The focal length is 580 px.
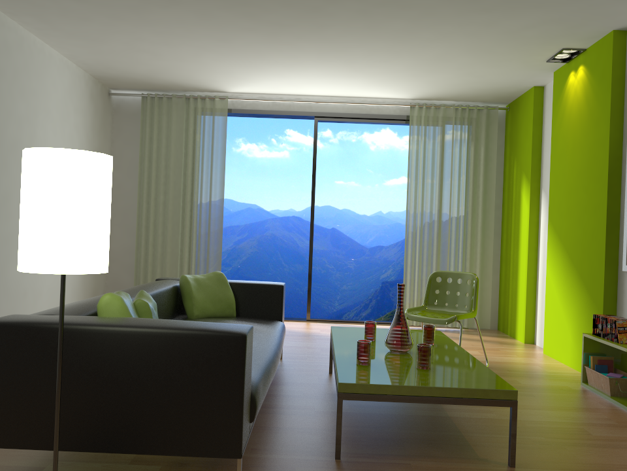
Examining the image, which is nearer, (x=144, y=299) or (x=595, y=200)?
(x=144, y=299)

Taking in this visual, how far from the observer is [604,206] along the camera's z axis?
437 cm

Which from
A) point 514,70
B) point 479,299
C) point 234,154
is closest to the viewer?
point 514,70

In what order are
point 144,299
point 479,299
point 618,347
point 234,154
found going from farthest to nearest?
point 234,154
point 479,299
point 618,347
point 144,299

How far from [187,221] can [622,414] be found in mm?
4793

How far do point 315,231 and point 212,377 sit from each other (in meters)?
10.9

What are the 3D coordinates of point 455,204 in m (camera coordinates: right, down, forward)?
(1.64, -0.36, 6.69)

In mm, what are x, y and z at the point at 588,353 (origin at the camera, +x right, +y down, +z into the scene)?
(2000, 859, 4222)

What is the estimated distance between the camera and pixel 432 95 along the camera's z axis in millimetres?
6460

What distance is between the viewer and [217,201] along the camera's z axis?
6.73 m

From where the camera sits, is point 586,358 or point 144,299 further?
point 586,358

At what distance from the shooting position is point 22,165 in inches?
74.5

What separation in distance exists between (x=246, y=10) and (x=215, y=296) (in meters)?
2.11

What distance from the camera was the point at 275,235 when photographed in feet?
42.6

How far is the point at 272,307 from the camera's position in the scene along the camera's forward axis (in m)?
4.51

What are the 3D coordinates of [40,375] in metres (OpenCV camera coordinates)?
(-1.03, 0.53, 2.19)

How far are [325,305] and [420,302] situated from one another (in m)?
6.44

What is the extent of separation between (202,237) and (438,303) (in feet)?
9.86

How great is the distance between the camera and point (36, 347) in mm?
2200

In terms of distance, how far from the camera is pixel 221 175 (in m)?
6.72

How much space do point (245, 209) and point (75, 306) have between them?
10.2m

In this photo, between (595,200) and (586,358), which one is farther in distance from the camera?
(595,200)

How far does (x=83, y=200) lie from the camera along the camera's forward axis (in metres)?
1.85
